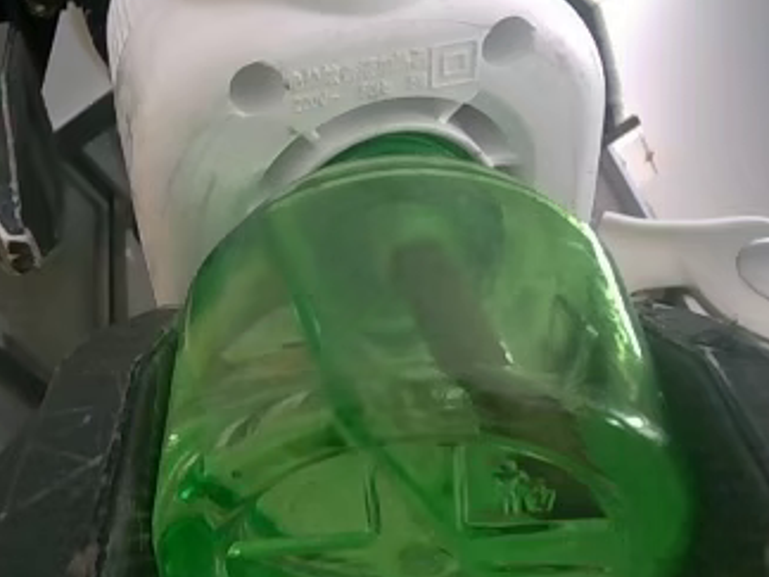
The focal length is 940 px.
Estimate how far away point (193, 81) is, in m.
0.10
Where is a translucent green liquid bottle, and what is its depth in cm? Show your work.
Position in the image: (423, 483)
Endpoints: (157, 490), (644, 348)
Size in pixels = √((644 − 157)² + (490 − 348)²) = 507 px
Actual size ≈ 4.1 cm
Depth = focal length × actual size ÷ size in pixels = 940 × 4.1 ÷ 507 = 7.6 cm
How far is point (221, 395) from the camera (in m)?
0.07
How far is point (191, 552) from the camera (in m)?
0.07
